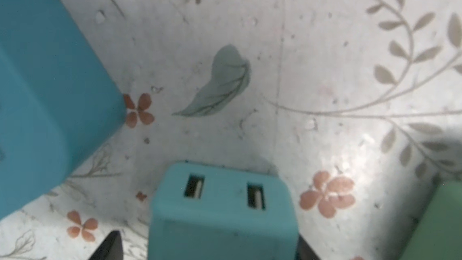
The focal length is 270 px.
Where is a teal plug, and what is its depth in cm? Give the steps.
Location: (223, 226)
Edge pixels: (148, 247), (295, 254)
Size in the image = sqrt((295 - 148)^2 + (254 - 247)^2) = 147 px
Actual size: about 3.6 cm
Distance = focal length * actual size / size in the image = 270 * 3.6 / 147 = 6.6 cm
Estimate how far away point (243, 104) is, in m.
0.086
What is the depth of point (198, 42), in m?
0.083
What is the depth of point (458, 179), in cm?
8.2
